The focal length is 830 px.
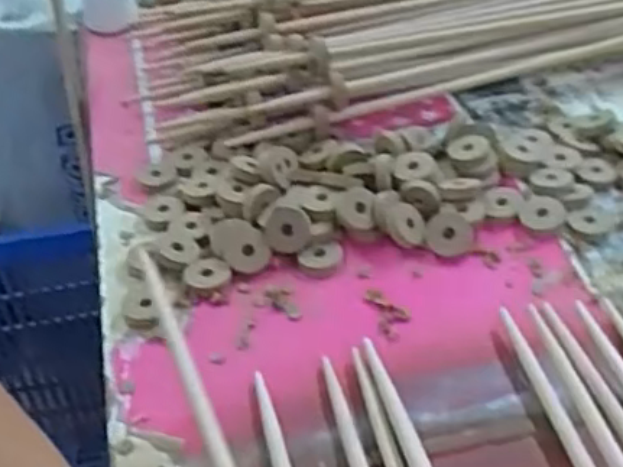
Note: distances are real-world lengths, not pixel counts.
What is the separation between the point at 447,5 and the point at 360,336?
1.422 feet

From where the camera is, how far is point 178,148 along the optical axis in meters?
0.794

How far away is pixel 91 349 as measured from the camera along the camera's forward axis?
4.016ft

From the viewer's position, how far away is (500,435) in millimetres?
503

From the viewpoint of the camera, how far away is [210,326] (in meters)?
0.602

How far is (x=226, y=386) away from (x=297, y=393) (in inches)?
1.94

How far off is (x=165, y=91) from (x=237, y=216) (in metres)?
0.277

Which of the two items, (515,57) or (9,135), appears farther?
(9,135)

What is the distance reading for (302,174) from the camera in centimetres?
70.7

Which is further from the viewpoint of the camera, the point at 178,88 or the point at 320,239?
the point at 178,88

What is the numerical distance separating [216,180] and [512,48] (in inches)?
12.62

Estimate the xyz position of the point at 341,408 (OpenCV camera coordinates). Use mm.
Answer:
(19, 112, 527)

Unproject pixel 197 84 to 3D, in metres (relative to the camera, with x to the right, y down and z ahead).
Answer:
(-0.117, -0.153, 0.863)

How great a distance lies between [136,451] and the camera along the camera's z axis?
517 millimetres

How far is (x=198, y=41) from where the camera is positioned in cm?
91.0

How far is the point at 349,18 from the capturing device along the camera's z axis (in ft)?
2.737

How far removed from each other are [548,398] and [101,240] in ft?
1.260

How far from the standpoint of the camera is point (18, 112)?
1.146m

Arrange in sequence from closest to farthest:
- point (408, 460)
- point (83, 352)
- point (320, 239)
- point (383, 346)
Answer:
1. point (408, 460)
2. point (383, 346)
3. point (320, 239)
4. point (83, 352)

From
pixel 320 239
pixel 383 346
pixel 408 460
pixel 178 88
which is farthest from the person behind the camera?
pixel 178 88

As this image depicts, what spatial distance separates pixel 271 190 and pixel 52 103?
538mm

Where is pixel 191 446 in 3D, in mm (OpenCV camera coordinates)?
(-74, 131, 511)

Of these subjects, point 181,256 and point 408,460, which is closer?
point 408,460
